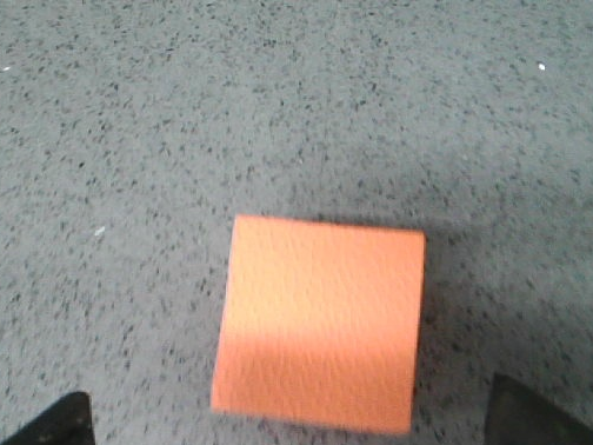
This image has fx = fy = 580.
**the orange cube, width
Answer in a sentence.**
Width-wise, the orange cube comes in at 6.0 cm.

**At what distance from the camera does the orange cube appear? Answer in a sentence.**
Relative to the camera, the orange cube sits at a depth of 17.9 cm.

